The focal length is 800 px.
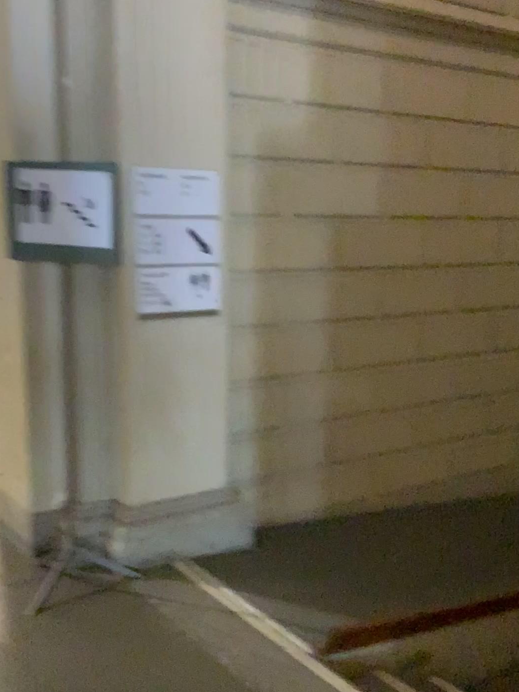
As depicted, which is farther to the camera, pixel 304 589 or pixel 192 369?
pixel 192 369

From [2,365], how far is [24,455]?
458 millimetres

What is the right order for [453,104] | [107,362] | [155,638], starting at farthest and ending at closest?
[453,104]
[107,362]
[155,638]

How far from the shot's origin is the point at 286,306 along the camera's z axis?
427 cm

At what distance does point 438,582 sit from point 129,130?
2.50 m

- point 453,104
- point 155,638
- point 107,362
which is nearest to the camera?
point 155,638

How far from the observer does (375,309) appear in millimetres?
4647

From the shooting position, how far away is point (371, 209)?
14.9ft

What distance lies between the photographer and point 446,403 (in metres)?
4.95

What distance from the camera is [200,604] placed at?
10.8ft

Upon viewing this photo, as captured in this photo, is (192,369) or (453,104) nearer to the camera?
(192,369)

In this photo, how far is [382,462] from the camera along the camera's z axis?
4.81 meters

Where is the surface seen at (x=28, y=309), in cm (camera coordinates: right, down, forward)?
(-109, -17, 376)

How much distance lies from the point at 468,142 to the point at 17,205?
2.80 m

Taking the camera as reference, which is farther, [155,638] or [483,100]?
[483,100]

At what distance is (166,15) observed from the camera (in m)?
3.52

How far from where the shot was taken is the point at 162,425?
148 inches

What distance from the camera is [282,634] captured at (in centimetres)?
306

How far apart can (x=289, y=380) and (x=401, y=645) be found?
1.56 m

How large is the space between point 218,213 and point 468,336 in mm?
1965

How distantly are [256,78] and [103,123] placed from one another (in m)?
0.90

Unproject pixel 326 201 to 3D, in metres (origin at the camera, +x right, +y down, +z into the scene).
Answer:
(0.36, -0.78, 4.34)

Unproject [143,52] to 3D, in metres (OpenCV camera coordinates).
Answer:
(-0.50, -1.27, 3.49)
